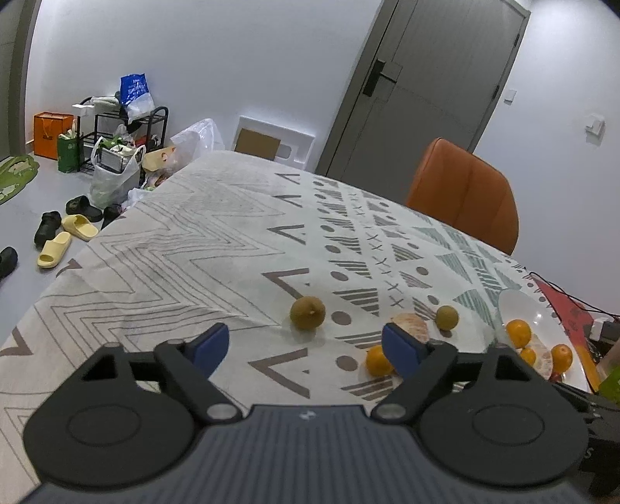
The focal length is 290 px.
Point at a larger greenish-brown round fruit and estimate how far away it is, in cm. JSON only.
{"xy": [309, 308], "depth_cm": 21.5}
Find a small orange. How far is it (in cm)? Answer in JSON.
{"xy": [378, 365], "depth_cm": 20.2}
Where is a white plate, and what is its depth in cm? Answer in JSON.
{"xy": [515, 305], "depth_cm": 32.9}
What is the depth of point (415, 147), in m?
1.59
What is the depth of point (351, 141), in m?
1.60
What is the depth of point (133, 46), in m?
1.19
